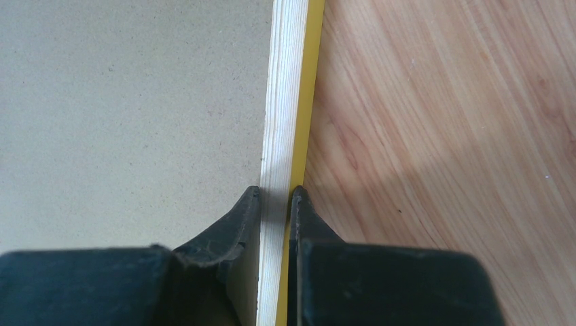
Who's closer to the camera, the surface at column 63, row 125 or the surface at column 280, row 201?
The surface at column 280, row 201
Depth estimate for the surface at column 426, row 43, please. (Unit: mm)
About 108 mm
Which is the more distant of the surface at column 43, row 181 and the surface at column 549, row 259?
The surface at column 43, row 181
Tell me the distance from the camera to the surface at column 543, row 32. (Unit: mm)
About 95 mm
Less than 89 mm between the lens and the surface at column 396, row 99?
No
